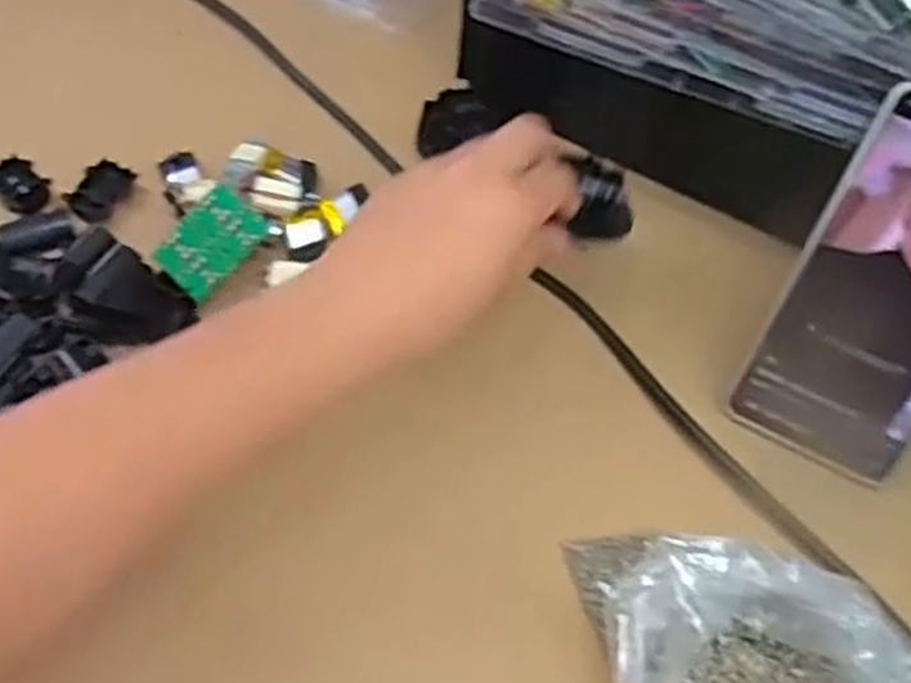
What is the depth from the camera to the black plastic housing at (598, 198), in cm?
46.8
